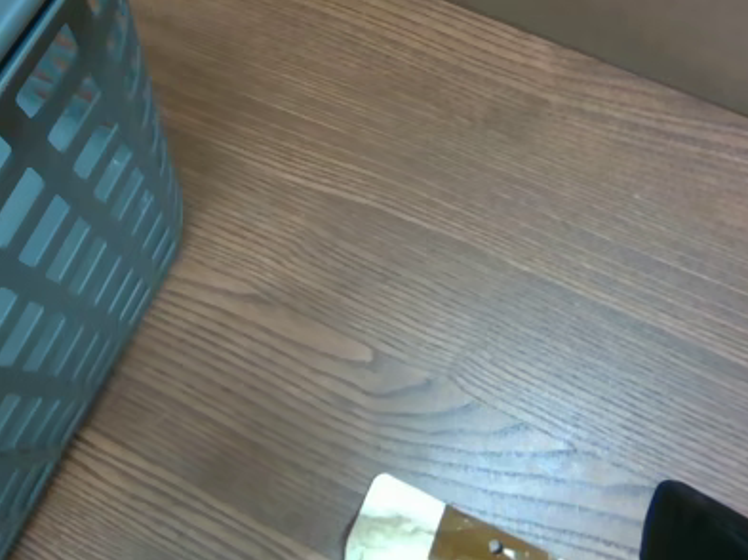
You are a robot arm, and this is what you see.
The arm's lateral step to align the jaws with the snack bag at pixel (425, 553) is 0.067 m right.
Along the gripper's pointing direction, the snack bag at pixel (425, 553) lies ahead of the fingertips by 0.180 m.
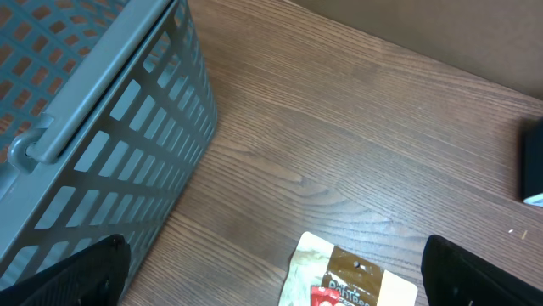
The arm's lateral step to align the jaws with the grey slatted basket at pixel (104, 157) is 0.107 m left.
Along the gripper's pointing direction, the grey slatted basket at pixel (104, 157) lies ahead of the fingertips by 0.085 m.
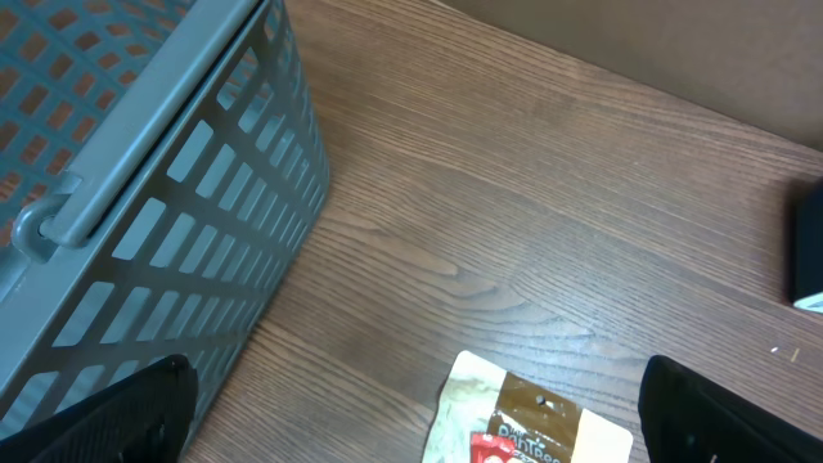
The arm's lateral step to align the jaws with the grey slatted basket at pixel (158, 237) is 0.107 m left.
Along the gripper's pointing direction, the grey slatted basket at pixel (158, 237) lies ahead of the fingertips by 0.085 m.
